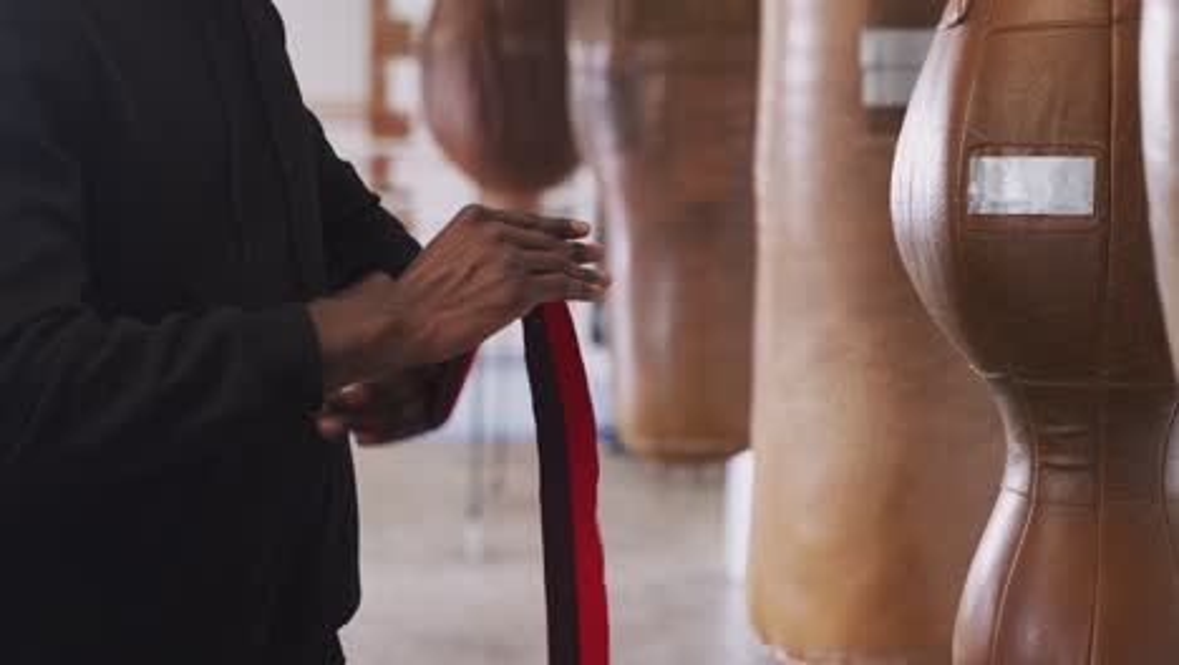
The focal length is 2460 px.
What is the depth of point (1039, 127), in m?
1.79
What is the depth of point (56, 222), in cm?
141.5
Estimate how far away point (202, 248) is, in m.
1.54
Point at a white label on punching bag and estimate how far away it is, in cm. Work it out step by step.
Location: (1034, 185)
Endpoints: (971, 185), (1094, 185)
Size in the image = 1094 - 971 = 123 px
Real size ≈ 9.0 cm
Distance = focal length · real size / size in the image = 2460 · 9.0 / 123 = 180.0 cm
